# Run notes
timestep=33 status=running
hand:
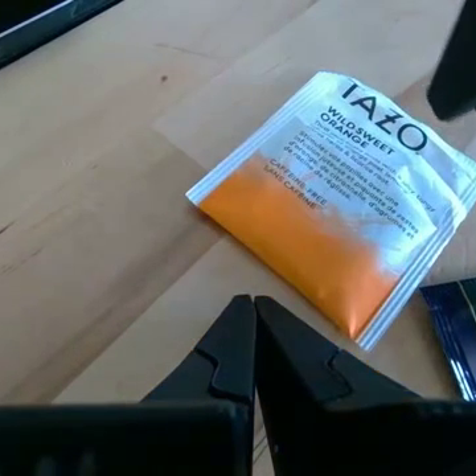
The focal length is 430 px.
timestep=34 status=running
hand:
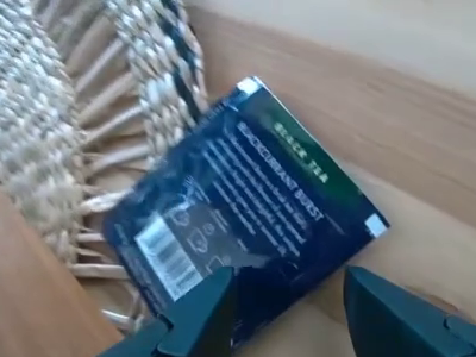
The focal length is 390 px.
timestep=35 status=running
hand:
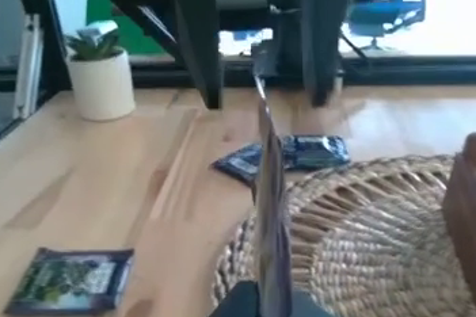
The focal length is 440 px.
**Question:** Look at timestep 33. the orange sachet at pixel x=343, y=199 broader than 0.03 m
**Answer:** yep

